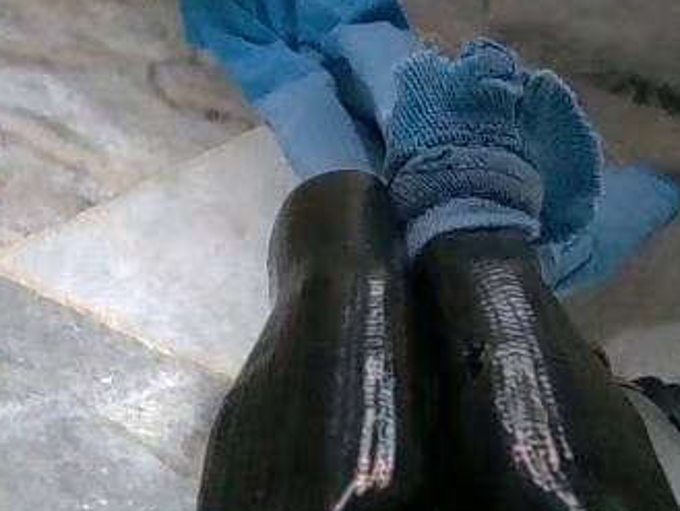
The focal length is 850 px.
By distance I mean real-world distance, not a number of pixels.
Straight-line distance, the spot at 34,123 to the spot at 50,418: 9.6 inches.
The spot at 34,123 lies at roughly 26.7 inches from the camera.
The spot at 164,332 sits 26.8 inches from the camera.
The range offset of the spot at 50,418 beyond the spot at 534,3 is 4.1 inches.
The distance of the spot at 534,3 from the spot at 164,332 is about 15.2 inches.
